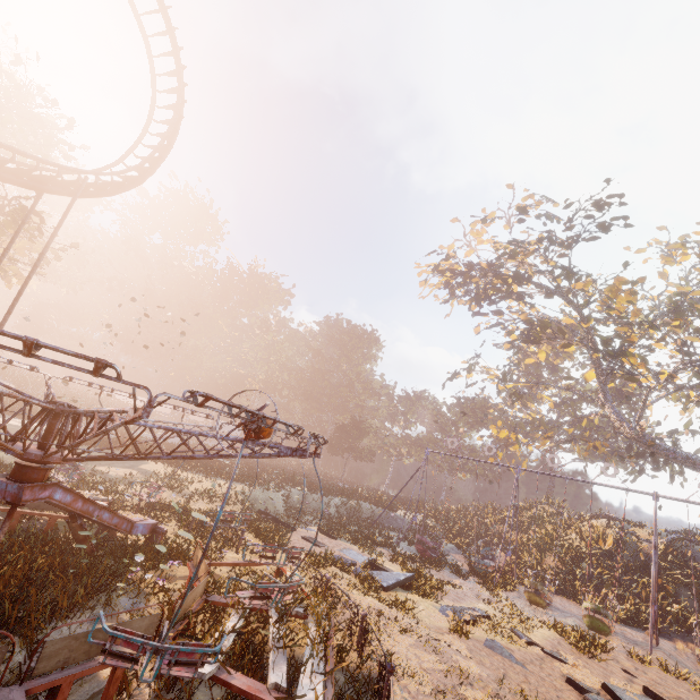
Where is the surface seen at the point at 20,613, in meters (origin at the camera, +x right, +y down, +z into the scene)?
(-5.55, 4.45, 6.15)

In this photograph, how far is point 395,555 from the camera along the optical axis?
59.8ft

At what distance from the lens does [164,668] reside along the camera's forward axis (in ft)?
12.5

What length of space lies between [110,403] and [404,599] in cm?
5622

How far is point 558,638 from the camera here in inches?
512

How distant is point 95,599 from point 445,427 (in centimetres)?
5818

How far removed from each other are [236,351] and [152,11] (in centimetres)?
5690

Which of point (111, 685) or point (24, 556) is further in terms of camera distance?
point (24, 556)

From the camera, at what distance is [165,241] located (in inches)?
2598

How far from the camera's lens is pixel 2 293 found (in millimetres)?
66425

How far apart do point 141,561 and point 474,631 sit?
1024 centimetres

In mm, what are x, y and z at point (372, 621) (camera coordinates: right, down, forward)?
(586, 7086, 9395)

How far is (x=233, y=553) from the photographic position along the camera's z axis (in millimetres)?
11851

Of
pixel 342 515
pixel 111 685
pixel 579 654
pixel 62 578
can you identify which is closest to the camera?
pixel 111 685

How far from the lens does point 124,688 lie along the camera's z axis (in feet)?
16.6

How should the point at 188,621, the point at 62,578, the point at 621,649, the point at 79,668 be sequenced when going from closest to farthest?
the point at 79,668 → the point at 188,621 → the point at 62,578 → the point at 621,649

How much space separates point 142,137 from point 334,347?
47988 mm

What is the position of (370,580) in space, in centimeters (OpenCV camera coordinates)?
(77, 832, 1299)

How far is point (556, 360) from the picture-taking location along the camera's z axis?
5246 cm

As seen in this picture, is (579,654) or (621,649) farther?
(621,649)

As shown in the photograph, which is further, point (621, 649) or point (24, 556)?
point (621, 649)

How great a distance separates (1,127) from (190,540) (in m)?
26.1

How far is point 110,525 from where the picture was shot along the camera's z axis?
8.94 meters
